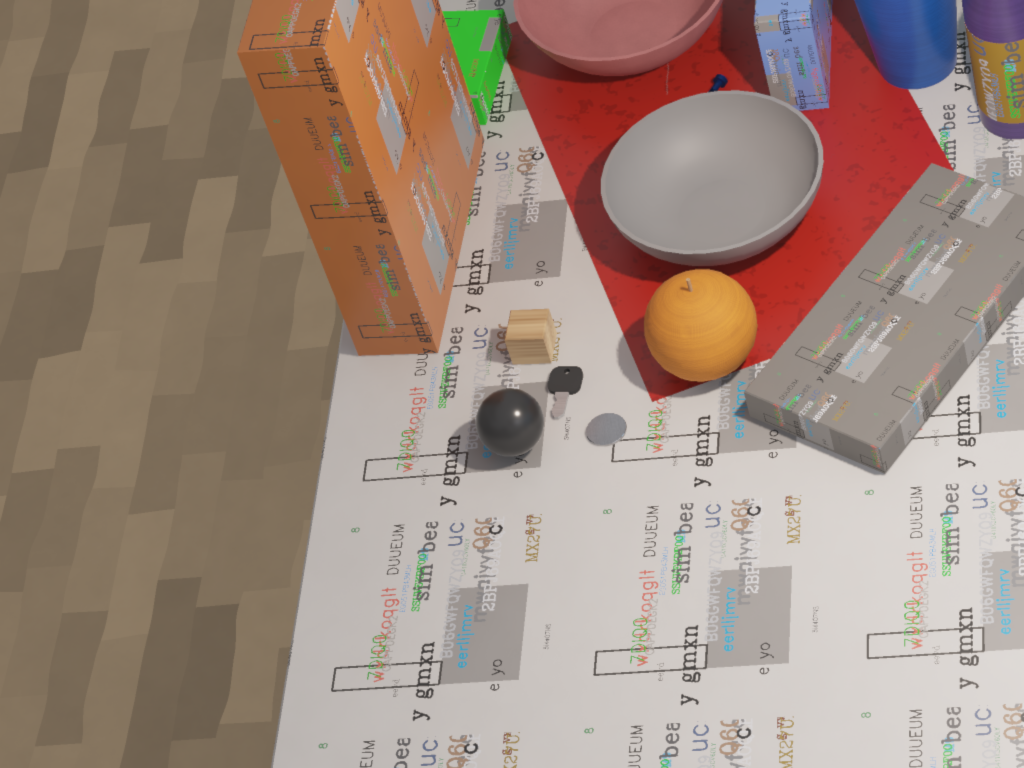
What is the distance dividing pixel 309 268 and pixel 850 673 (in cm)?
167.4

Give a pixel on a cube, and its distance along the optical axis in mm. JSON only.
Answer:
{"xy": [530, 336], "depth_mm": 1956}

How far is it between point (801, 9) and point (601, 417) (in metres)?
0.307

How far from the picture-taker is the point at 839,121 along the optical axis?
2055 millimetres

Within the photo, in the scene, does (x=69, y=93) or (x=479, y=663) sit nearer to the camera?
(x=479, y=663)

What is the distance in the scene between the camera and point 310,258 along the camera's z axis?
11.052 feet

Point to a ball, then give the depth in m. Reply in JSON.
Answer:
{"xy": [509, 422], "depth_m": 1.897}

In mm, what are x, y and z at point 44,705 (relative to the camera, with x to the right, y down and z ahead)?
(-462, 318, 3044)

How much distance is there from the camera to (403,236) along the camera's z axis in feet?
6.348

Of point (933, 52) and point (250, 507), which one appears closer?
point (933, 52)

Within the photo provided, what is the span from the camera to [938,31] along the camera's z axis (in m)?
2.018

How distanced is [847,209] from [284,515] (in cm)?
124.4

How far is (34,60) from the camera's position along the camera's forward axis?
369.6cm

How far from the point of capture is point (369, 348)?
200.7 centimetres

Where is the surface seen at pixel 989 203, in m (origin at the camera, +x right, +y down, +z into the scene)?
(0.301, -0.114, 1.942)

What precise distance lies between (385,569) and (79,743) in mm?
1186

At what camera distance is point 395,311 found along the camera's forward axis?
197.4cm

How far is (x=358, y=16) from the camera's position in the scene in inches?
73.27

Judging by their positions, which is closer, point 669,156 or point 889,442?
point 889,442
